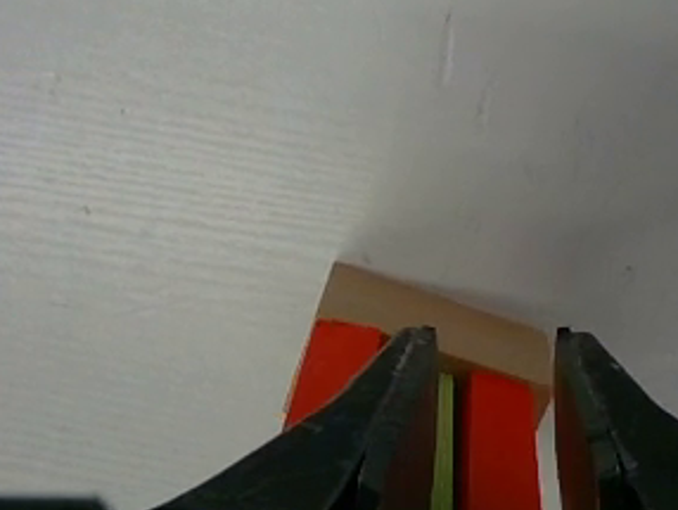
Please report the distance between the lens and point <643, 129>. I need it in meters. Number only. 0.183
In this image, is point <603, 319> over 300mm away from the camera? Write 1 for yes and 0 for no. 0
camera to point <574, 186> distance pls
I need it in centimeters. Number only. 18.9
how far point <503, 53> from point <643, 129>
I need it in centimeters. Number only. 3.3
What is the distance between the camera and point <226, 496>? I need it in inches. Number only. 3.3
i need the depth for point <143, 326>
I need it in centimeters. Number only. 21.6
